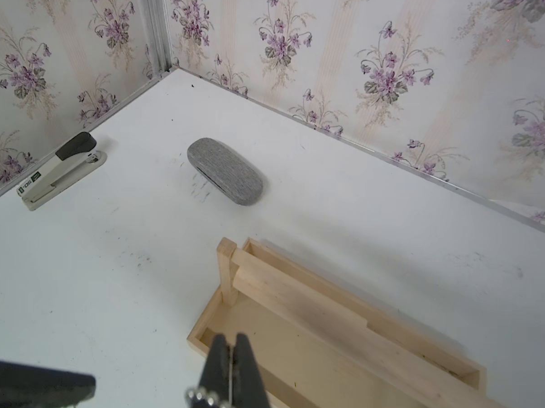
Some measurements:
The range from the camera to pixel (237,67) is 68.2 centimeters.
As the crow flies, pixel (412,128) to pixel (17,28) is 72.5 centimeters.
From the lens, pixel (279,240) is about 49.3 centimeters away.
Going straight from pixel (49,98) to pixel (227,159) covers 39.8 centimeters.
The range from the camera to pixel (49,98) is 54.8 centimeters.
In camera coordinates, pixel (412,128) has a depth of 59.7 centimeters.
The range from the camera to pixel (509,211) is 59.4 centimeters.
